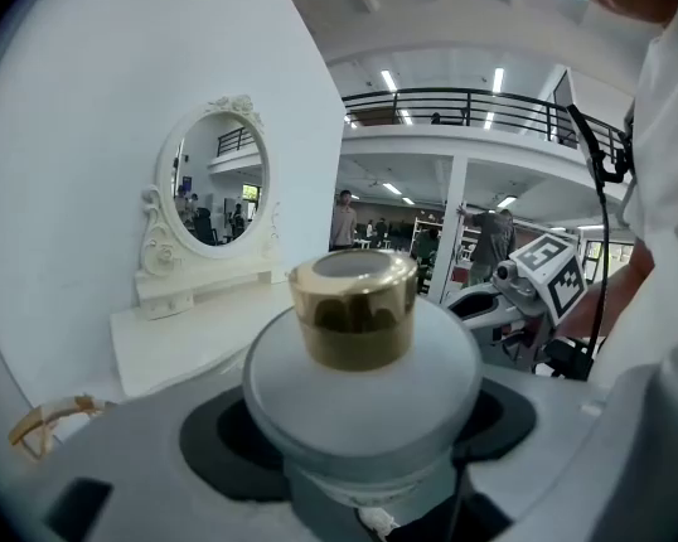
1. In the actual world, point x=480, y=288 is how far from point x=301, y=129 in inches? No need to be exact. Leave out the unit.
50
2. Checking: how far is point x=286, y=209 from my camera right now in inches? No need to be exact. Leave out the unit.
44
3. Please report the distance between the lens and point x=209, y=371. Answer in inches. No need to be exact. Leave out the unit.
17
4. Check whether the distance from the camera to point x=463, y=214 is below 50 inches. Answer yes or no.
no
5. Which is nearer to us in this shot, point x=301, y=129 or point x=480, y=288?
point x=480, y=288
6. distance from camera to point x=444, y=150 in inches? No need to be exact. Leave out the unit.
99
